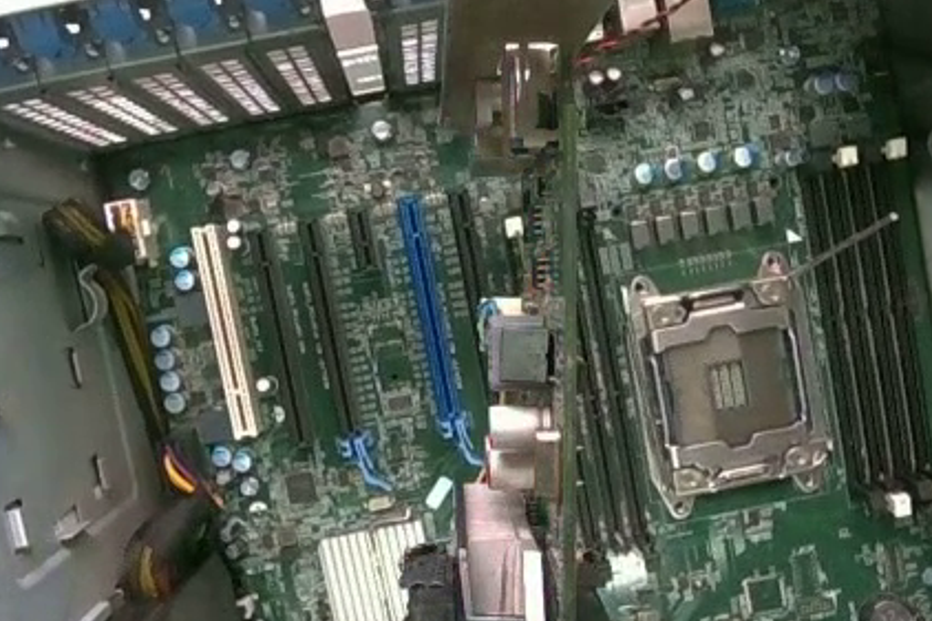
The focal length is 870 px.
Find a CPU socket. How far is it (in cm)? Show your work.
Position in the image: (725, 363)
Edges: (711, 291), (744, 485)
Size in pixels = √((744 − 711)² + (485 − 291)²) = 197 px
Physical size ≈ 8.2 cm
Distance = focal length × physical size / size in pixels = 870 × 8.2 / 197 = 36.2 cm
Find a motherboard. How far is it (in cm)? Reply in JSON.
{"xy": [336, 272], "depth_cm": 35.5}
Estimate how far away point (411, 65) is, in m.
0.31
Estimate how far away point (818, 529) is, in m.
0.37
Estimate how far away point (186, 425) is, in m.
0.36
